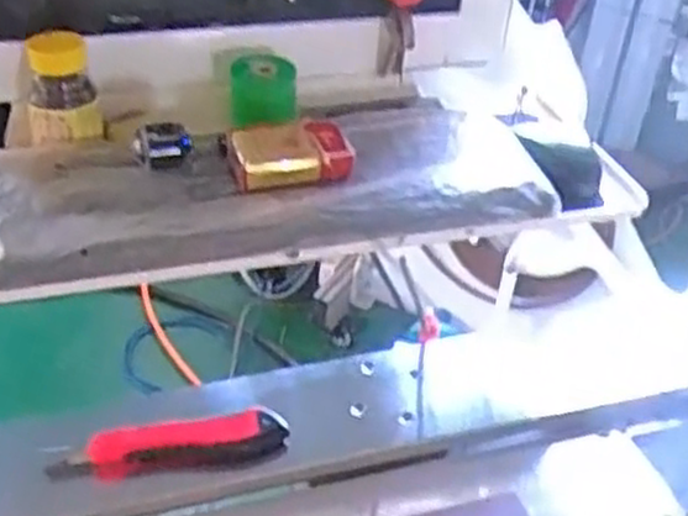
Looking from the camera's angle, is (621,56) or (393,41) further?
(621,56)

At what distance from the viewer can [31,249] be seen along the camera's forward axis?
0.670 meters

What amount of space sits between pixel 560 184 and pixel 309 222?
0.241 m

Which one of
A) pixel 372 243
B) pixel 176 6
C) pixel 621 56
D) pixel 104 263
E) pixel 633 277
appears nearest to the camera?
pixel 104 263

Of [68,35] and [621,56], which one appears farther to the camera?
[621,56]

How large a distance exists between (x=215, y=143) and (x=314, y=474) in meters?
0.283

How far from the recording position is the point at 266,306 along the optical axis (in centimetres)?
230.1

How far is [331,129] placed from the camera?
773 millimetres

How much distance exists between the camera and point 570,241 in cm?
201.3

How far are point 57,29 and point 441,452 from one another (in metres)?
0.480

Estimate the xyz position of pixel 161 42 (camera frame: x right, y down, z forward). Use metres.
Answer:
(-0.164, -0.193, 0.826)

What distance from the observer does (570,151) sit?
0.823m

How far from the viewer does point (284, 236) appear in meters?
0.703

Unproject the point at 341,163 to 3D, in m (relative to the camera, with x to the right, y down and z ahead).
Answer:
(-0.002, -0.076, 0.739)

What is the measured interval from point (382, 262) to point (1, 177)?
159.2 centimetres

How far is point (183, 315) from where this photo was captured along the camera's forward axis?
2242 millimetres

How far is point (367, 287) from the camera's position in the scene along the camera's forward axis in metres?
2.261

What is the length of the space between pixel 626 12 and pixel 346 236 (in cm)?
221.6

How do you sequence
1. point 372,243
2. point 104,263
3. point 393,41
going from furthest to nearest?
point 393,41 > point 372,243 > point 104,263

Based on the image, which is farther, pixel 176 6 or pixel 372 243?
pixel 176 6

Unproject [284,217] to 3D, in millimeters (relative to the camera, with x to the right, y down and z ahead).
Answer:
(-45, -31, 704)

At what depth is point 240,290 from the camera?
2275 millimetres

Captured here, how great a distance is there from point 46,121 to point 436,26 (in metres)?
0.390
